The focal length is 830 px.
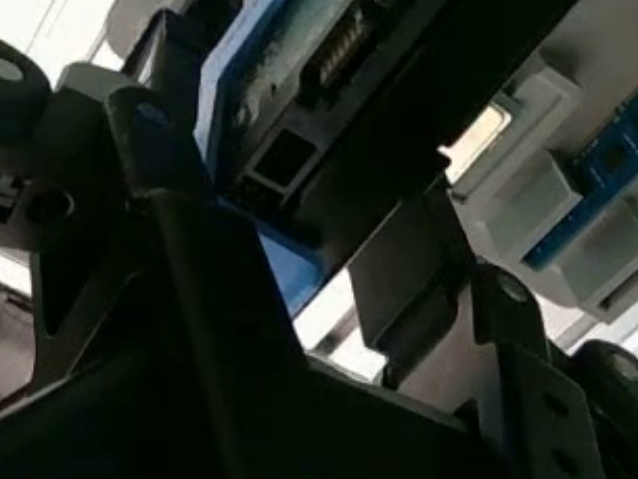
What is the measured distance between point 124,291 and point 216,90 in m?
0.051

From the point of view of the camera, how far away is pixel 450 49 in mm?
103

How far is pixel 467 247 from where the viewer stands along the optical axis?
133 mm

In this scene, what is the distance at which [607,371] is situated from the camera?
119 mm

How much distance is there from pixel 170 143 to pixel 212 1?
9.8cm

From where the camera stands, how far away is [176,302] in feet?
0.265

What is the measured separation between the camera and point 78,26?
0.261 meters

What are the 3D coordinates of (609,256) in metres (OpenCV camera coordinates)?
(0.100, 0.005, 0.301)

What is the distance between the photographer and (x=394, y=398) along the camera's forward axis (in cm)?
9.6

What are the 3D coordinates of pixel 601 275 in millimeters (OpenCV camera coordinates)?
(97, 12, 300)

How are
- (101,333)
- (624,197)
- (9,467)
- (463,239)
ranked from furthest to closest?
(624,197)
(463,239)
(101,333)
(9,467)

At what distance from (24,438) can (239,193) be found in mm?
52

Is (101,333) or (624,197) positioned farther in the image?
(624,197)

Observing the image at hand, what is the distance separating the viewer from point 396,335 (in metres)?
0.128

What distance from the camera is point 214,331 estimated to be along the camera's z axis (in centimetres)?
7.8

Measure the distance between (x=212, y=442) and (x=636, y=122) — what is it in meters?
0.237

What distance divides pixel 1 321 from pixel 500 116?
1302mm

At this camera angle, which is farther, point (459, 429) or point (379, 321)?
point (379, 321)

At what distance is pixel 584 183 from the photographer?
0.920ft

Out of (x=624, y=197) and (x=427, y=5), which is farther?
(x=624, y=197)

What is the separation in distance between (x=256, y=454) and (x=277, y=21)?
0.270 ft

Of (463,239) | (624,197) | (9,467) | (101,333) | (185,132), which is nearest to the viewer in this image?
(9,467)

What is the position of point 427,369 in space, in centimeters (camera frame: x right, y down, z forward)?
(1.5, 1.8, 11.8)
